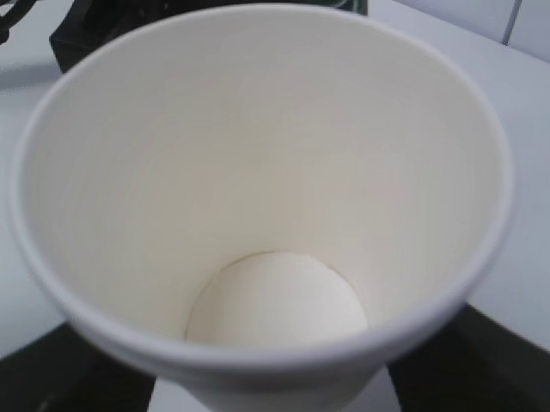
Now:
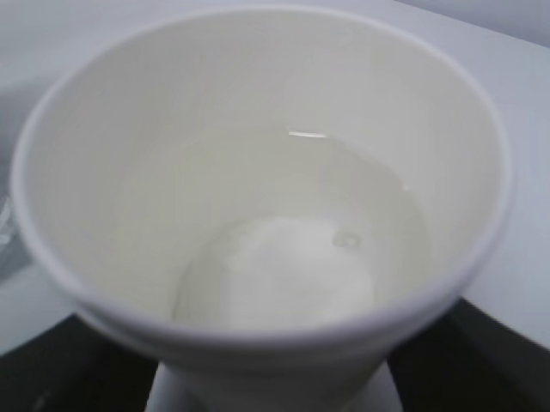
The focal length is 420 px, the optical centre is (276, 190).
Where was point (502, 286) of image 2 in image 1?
out of view
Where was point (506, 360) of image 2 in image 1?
on the gripper
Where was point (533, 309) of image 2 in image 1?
out of view
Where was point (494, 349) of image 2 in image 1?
on the gripper
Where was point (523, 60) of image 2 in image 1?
out of view
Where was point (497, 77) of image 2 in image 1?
out of view
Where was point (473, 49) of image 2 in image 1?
out of view
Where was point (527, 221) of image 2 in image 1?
out of view
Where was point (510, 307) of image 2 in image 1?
out of view
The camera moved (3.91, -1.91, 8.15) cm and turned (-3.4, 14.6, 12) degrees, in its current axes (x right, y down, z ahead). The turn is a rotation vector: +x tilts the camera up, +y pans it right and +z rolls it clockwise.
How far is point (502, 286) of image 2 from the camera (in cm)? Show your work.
Match in image 1: out of view, so can't triangulate
Depth ≈ 14.9 cm
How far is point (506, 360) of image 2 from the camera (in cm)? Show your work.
Match in image 1: it moves with the camera, so can't triangulate
Depth ≈ 6.9 cm
